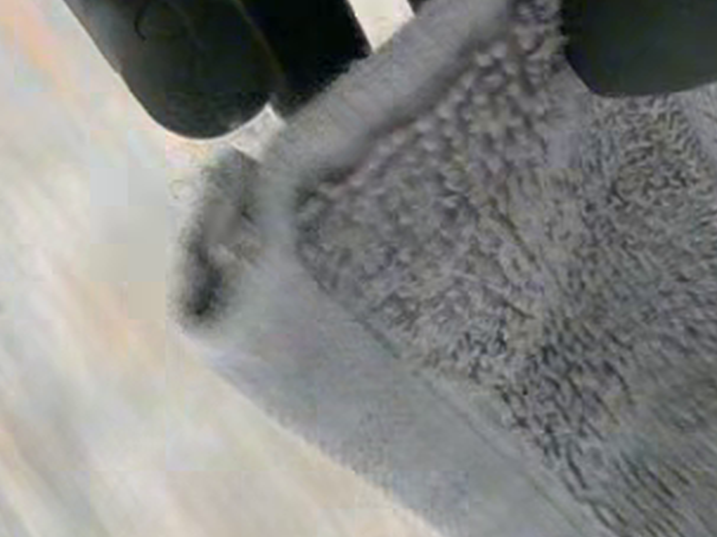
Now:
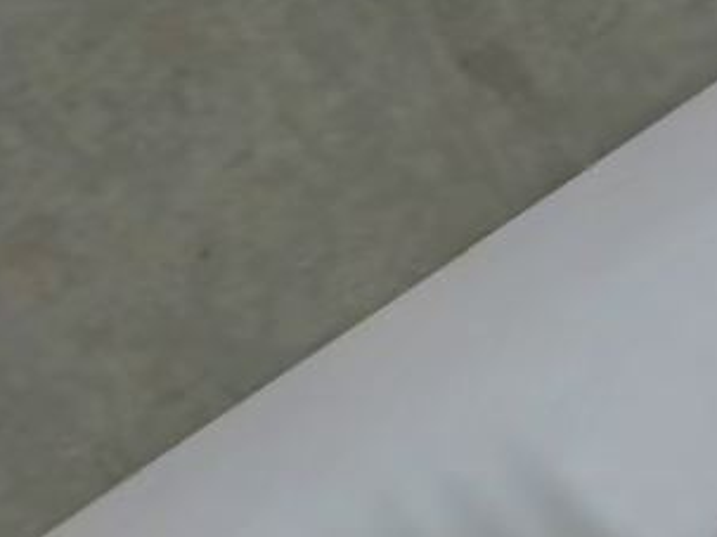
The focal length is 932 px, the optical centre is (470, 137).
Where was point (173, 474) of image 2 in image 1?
out of view
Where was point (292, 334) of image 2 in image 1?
out of view
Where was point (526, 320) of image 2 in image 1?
out of view
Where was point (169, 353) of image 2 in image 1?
out of view
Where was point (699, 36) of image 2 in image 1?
out of view
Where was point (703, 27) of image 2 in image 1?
out of view
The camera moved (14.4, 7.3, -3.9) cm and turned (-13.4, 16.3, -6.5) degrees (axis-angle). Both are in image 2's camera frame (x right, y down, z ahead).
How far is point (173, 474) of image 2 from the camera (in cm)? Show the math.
Match in image 1: out of view, so can't triangulate
Depth ≈ 58.7 cm
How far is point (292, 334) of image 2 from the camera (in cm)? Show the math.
Match in image 1: out of view, so can't triangulate
Depth ≈ 64.7 cm
